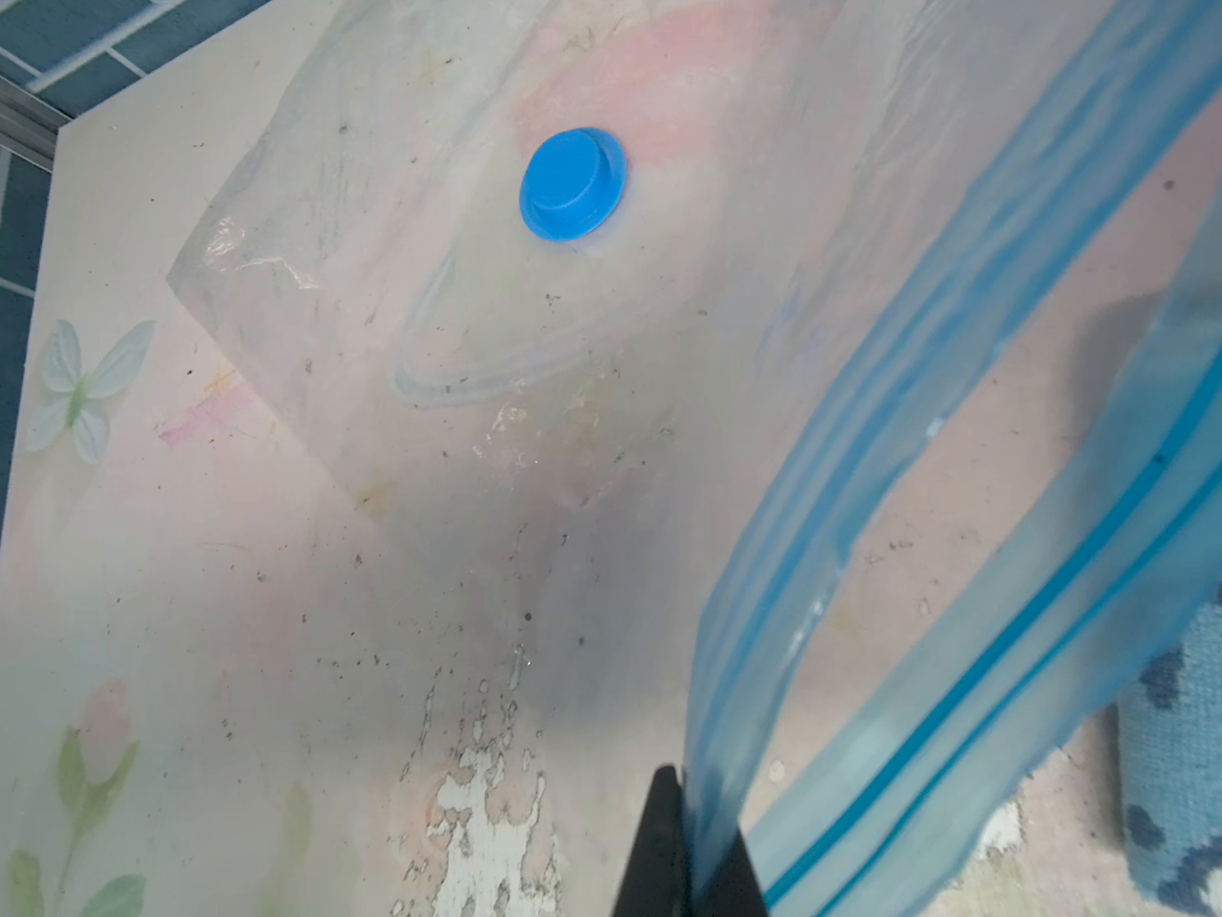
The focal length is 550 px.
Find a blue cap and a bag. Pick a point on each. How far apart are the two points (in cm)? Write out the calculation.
Blue cap: pixel (575, 179), depth: about 22.9 cm
Bag: pixel (887, 113), depth: about 21.3 cm
Difference across the image: about 12.5 cm
Depth difference = 22.9 - 21.3 = 1.6 cm
Distance = sqrt(difference across the image^2 + depth difference^2) = sqrt(12.5^2 + 1.6^2) = 12.6 cm
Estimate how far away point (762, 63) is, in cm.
23.4
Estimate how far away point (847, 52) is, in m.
0.223
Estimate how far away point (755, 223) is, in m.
0.221
